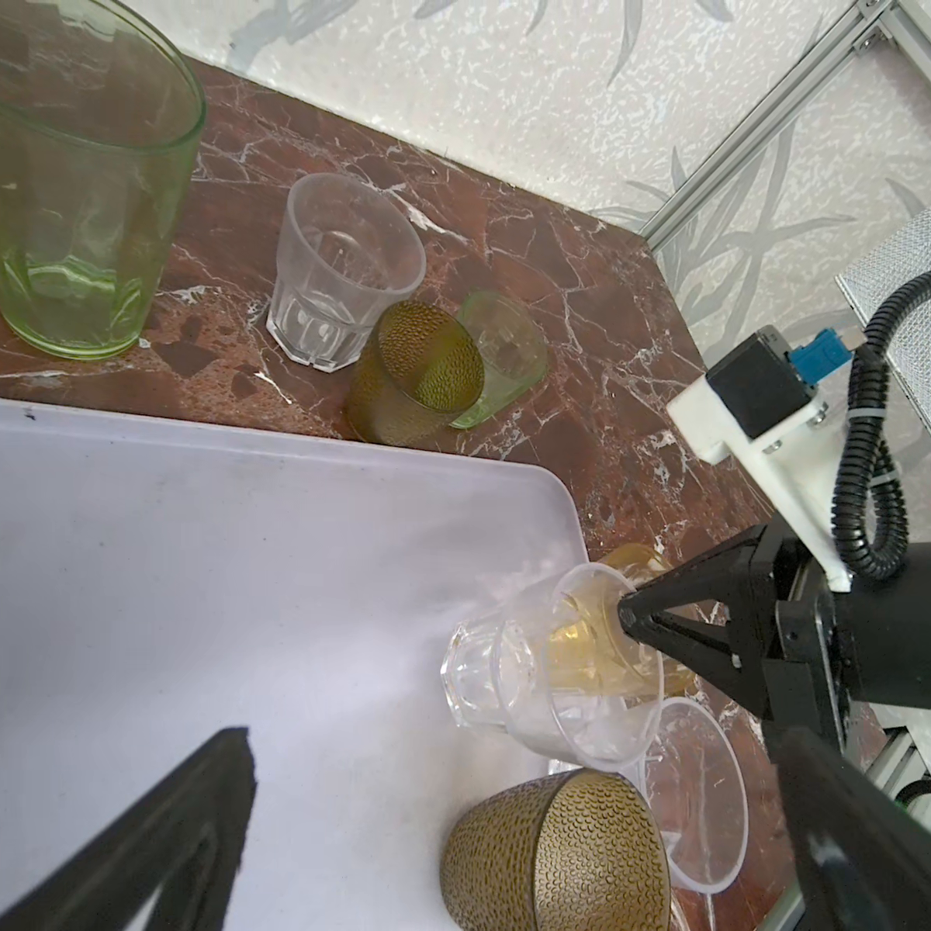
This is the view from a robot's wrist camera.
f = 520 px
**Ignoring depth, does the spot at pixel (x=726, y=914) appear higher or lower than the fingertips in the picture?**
Lower.

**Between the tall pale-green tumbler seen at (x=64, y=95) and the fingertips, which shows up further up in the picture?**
The tall pale-green tumbler seen at (x=64, y=95).

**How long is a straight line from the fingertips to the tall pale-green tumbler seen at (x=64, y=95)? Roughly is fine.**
298 millimeters.

